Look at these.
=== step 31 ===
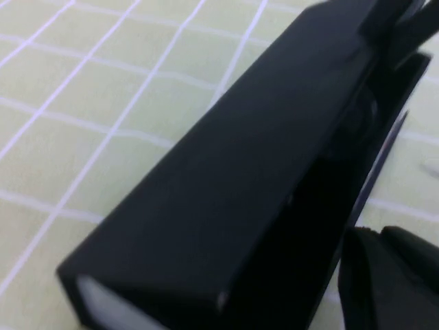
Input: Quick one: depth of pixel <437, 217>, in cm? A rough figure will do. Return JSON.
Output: {"estimate_cm": 18}
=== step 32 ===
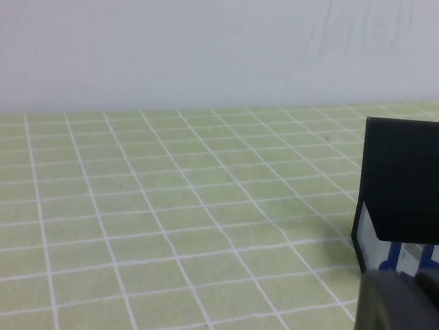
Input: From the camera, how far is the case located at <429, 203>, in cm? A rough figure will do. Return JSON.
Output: {"estimate_cm": 48}
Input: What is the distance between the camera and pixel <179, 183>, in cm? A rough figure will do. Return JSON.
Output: {"estimate_cm": 58}
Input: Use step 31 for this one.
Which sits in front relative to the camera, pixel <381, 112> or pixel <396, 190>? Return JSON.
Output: {"estimate": "pixel <381, 112>"}
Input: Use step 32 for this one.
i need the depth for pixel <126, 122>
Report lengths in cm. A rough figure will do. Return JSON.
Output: {"estimate_cm": 73}
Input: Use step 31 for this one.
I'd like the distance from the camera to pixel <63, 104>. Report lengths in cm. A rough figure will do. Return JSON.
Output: {"estimate_cm": 21}
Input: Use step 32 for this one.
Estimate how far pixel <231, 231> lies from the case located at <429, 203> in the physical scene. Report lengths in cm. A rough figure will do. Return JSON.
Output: {"estimate_cm": 16}
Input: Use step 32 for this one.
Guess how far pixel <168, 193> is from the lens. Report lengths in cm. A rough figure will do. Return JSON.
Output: {"estimate_cm": 56}
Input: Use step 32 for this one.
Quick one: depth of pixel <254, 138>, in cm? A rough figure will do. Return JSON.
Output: {"estimate_cm": 72}
